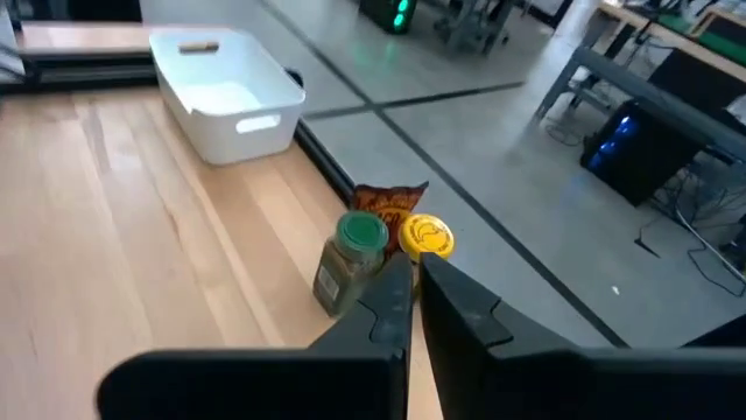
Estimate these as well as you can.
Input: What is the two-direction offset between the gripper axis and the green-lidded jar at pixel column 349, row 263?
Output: 3.0 cm to the left, then 9.9 cm down
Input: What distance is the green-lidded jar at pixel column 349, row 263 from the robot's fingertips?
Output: 21.3 cm
